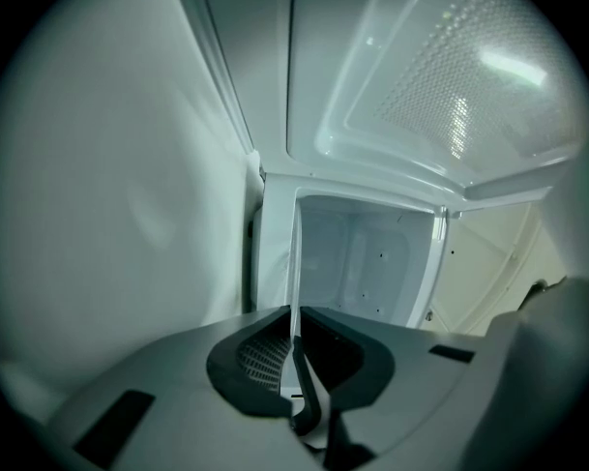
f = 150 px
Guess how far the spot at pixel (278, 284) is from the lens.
13.1 centimeters

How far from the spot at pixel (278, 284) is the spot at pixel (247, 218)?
7.5 centimeters

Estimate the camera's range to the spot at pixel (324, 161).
8.8 centimeters

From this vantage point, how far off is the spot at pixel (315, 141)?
7.0 centimeters

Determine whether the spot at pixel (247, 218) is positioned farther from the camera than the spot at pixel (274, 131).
yes

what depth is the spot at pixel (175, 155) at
4.4 centimeters

